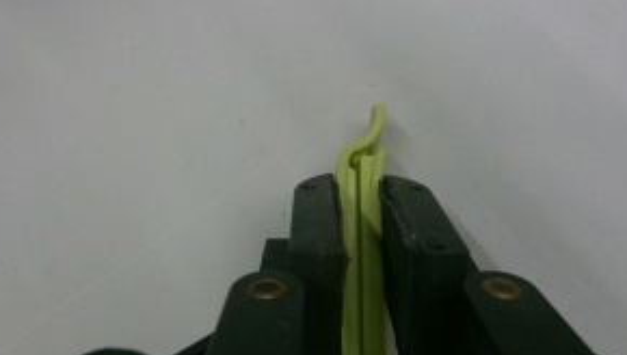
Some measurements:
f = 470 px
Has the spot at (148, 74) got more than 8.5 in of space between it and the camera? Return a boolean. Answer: false
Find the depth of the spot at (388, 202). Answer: roughly 3.5 in
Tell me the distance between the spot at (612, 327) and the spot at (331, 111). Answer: roughly 3.3 in
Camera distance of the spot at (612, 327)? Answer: roughly 4.0 in
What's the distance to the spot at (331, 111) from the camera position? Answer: roughly 5.0 in
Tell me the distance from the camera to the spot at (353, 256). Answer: roughly 3.6 in
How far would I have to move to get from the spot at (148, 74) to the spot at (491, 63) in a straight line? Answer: roughly 3.8 in
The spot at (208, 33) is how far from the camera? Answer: roughly 5.5 in
